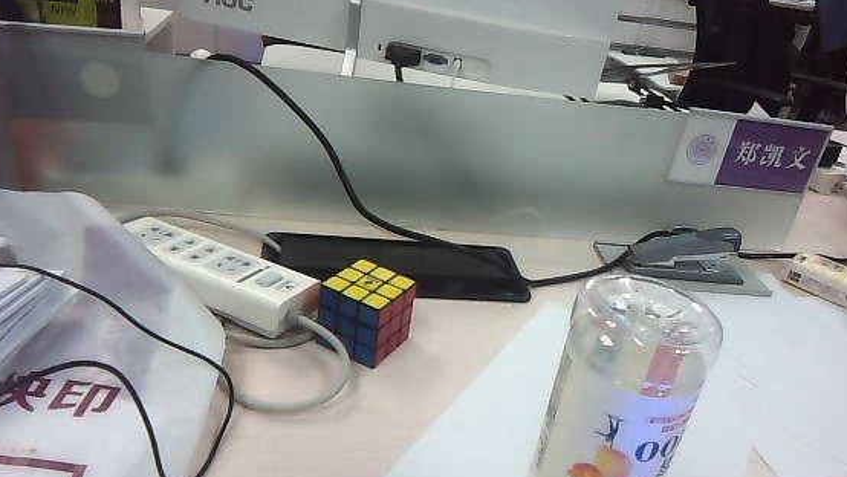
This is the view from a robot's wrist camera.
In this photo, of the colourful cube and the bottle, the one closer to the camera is the bottle.
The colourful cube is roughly 7.3 centimeters across.
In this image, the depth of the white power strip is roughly 56.4 centimeters.
